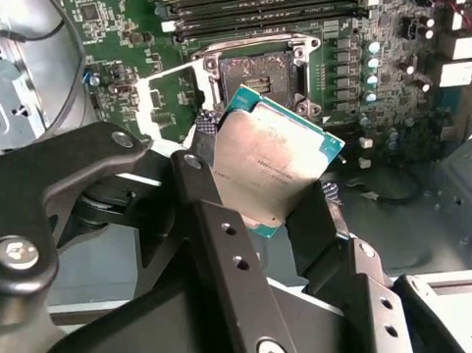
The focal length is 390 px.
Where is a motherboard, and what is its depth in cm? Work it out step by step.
Location: (332, 40)
Opposite edges: (86, 52), (434, 52)
Apparent size = 434 − 86 = 348 px
Physical size ≈ 27.6 cm
Depth = focal length × physical size ÷ apparent size = 390 × 27.6 ÷ 348 = 30.9 cm
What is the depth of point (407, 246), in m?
0.275
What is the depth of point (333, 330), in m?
0.085
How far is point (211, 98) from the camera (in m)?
0.321
